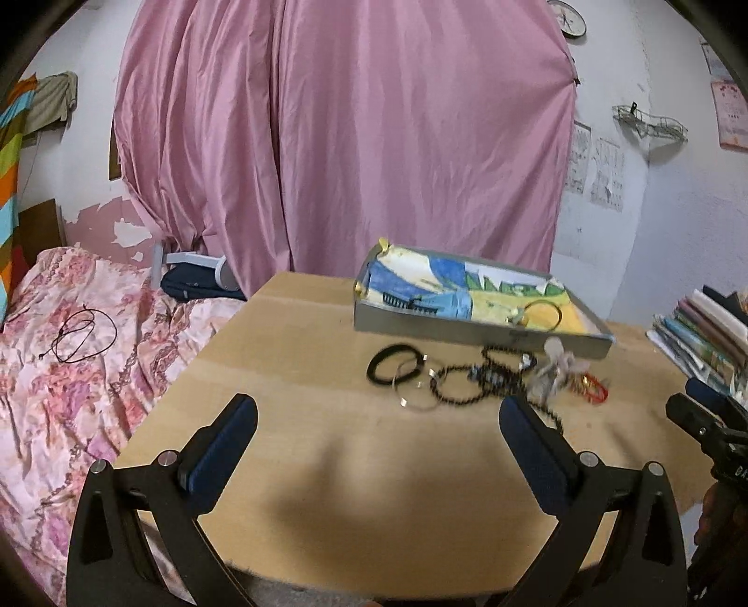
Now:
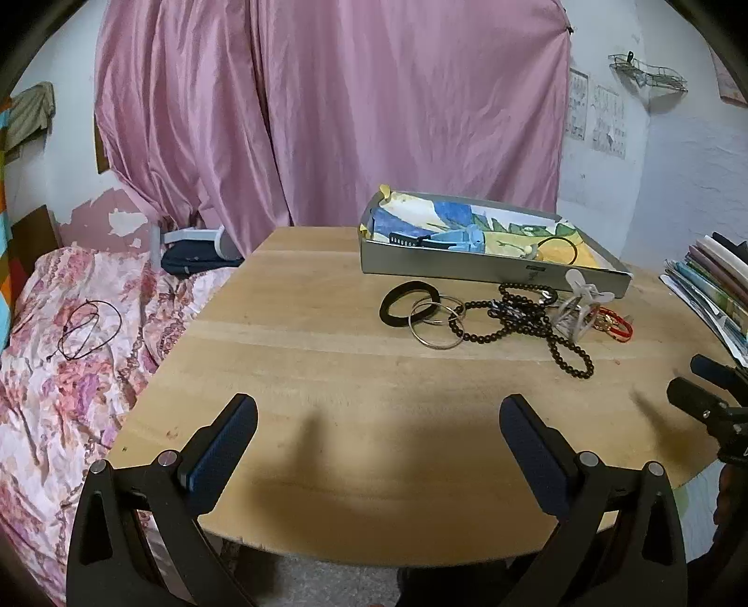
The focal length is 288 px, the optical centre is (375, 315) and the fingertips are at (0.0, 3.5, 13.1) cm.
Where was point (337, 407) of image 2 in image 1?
[321, 458]
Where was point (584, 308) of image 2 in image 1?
[559, 376]
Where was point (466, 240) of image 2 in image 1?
[454, 304]
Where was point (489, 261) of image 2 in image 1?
[474, 328]
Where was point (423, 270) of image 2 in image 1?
[411, 332]
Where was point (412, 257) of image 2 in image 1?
[401, 320]
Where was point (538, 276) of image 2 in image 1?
[520, 341]
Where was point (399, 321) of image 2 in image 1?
[384, 382]
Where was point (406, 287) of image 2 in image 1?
[394, 348]
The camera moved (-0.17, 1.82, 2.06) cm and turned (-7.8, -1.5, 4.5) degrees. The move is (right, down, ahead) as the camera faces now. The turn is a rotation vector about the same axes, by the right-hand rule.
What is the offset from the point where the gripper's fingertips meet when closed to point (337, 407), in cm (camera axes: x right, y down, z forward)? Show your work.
Match in image 1: (321, 458)
Lens distortion: too large to triangulate
Depth by eye ≈ 16.3 cm
Right of the camera ≈ -2.3 cm
Down from the camera ≈ 5.5 cm
From the fingertips = (right, down, depth) - fingertips = (-2.3, 5.5, 16.3) - (0.0, 3.5, 13.1) = (-2.3, 2.0, 3.2) cm
Would the fingertips close on that exact spot? no
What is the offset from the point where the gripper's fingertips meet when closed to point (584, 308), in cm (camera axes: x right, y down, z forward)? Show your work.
Match in image 1: (559, 376)
Lens distortion: too large to triangulate
Depth by eye ≈ 19.4 cm
Right of the camera ≈ 17.4 cm
Down from the camera ≈ -0.6 cm
From the fingertips = (right, down, depth) - fingertips = (17.4, -0.6, 19.4) - (0.0, 3.5, 13.1) = (17.4, -4.1, 6.3) cm
Would the fingertips close on that exact spot? no
